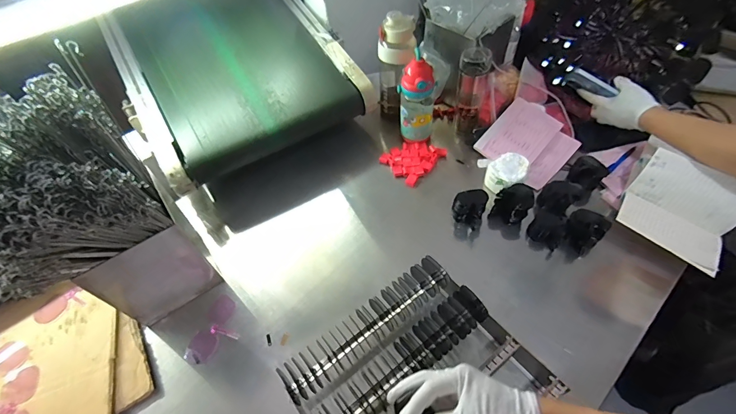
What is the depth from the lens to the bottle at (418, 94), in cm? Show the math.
Edges: (415, 48), (415, 142)
Actual size across the view ≈ 21.6 cm
Size in pixels = 142 − 48 = 94 px
Focal length ≈ 360 px
Depth = focal length × actual size / size in pixels = 360 × 21.6 / 94 = 82.7 cm
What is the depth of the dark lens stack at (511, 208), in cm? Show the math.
Edges: (527, 185), (503, 237)
Actual size across the view ≈ 12.1 cm
Size in pixels = √((527 − 503)² + (237 − 185)²) = 57 px
Depth = focal length × actual size / size in pixels = 360 × 12.1 / 57 = 76.4 cm
